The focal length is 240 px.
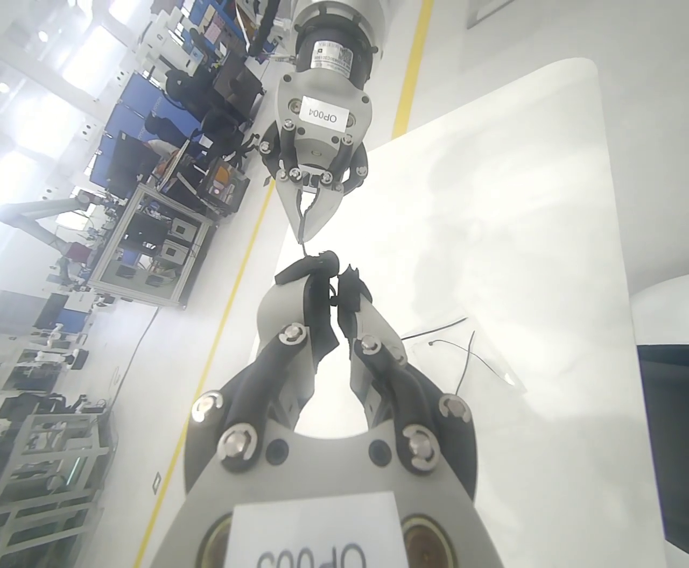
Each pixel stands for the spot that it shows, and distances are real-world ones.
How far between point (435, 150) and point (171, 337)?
338.5cm

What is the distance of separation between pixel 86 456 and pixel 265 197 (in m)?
3.726

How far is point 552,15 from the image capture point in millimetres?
1094

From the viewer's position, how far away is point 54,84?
3733mm

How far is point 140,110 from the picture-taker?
11.873ft

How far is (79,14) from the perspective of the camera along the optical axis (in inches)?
146.53

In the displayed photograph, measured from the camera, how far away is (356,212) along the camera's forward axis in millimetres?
503

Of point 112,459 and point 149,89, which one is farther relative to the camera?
point 149,89

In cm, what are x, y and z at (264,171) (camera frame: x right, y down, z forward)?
(-79.4, -130.1, 282.2)

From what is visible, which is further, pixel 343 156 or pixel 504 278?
pixel 504 278

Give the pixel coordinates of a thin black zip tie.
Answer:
(304,251)

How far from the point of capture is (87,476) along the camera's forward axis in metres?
2.844

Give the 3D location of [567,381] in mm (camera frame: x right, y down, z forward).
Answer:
(220, 92, 224)

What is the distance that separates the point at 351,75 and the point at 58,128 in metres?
6.164

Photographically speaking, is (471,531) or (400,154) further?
(400,154)

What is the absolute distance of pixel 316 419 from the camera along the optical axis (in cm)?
39.0

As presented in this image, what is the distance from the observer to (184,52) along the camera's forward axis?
339.2 cm

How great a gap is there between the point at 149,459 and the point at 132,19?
20.843 feet
